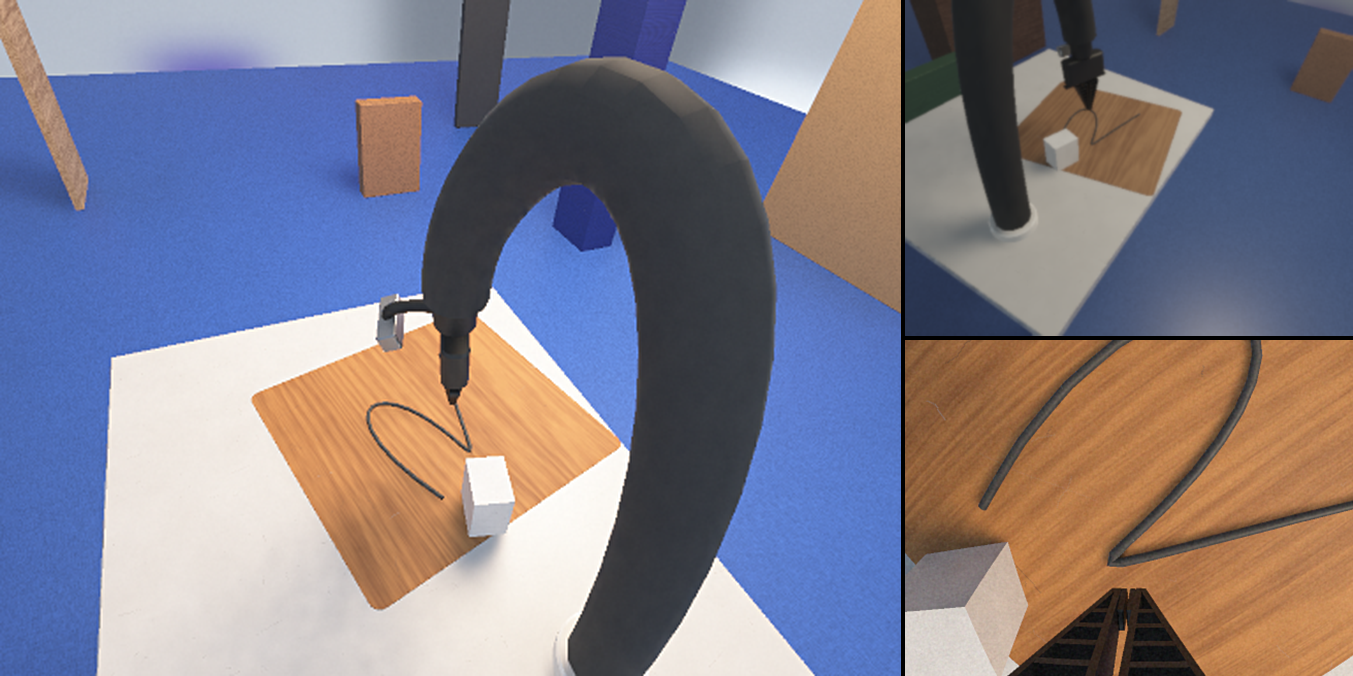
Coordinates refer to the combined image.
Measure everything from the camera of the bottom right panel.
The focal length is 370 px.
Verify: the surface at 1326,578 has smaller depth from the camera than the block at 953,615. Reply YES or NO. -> NO
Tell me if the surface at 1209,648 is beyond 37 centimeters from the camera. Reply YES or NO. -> NO
